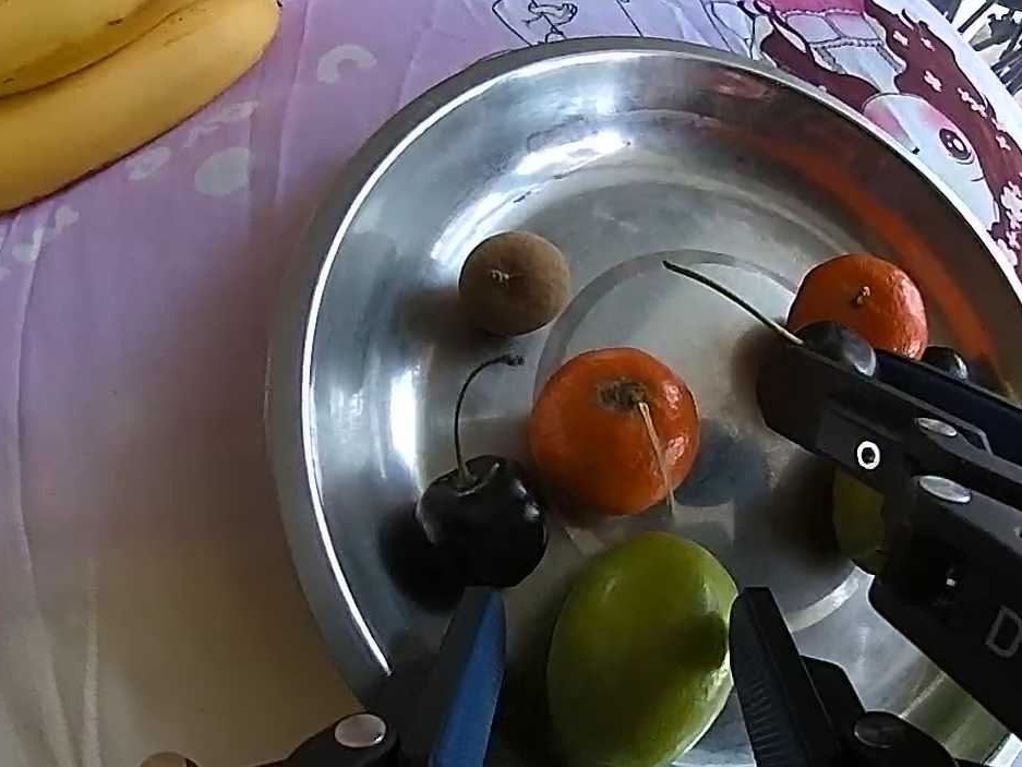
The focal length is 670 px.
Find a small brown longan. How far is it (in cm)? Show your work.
Pixel: (514, 283)
Opposite edges: (458, 284), (568, 284)
Size in the image = 568 - 458 = 110 px
True size ~ 2.7 cm
Depth = focal length * true size / size in the image = 670 * 2.7 / 110 = 16.4 cm
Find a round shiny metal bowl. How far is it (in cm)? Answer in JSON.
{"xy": [623, 150], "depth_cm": 19.6}
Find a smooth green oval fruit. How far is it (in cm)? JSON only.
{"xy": [641, 632], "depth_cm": 12.1}
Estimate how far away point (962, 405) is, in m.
0.136
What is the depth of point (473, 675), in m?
0.093
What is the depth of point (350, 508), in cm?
12.2
